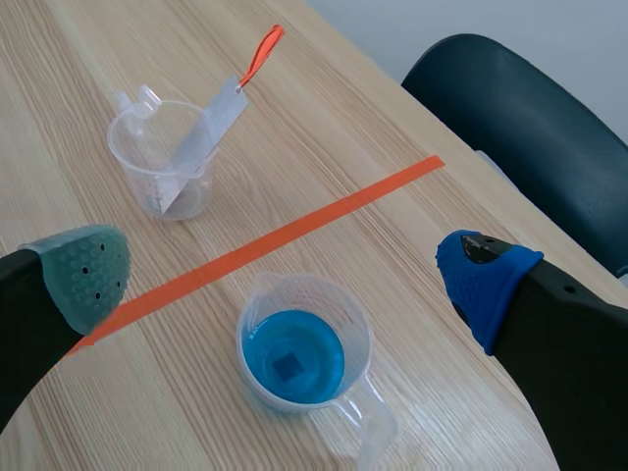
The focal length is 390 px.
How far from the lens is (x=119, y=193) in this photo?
15.57 inches

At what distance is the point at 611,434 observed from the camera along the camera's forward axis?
0.06 meters

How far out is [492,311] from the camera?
0.301ft

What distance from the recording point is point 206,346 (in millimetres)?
329

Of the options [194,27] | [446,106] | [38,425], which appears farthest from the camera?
[446,106]

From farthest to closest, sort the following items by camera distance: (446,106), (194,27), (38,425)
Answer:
(446,106), (194,27), (38,425)

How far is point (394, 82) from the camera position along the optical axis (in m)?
0.61

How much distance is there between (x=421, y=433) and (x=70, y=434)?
0.902 feet

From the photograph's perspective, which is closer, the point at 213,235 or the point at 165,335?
the point at 165,335

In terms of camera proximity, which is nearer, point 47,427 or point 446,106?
point 47,427

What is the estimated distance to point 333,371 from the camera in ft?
1.04

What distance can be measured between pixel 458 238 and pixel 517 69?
0.59 metres

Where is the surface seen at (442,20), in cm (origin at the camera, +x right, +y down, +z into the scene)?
(23.8, -41.7, 74.1)

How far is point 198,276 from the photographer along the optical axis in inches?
14.30

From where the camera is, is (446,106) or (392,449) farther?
(446,106)

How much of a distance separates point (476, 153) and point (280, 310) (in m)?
0.40

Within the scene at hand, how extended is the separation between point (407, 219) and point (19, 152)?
0.43m

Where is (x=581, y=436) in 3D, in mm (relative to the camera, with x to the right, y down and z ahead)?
(48, 38, 70)

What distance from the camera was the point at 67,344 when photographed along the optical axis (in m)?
0.09

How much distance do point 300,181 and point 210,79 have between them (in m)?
0.21

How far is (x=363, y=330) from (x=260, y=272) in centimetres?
13.6

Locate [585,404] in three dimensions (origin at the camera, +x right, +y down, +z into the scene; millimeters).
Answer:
(48, 31, 68)

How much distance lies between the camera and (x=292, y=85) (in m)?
0.55
